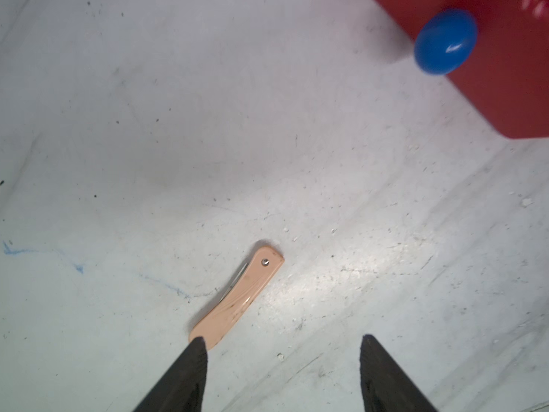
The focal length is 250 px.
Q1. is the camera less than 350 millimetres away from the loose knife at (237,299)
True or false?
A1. true

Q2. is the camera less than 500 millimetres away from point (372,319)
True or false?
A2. true

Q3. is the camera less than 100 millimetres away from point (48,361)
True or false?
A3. false

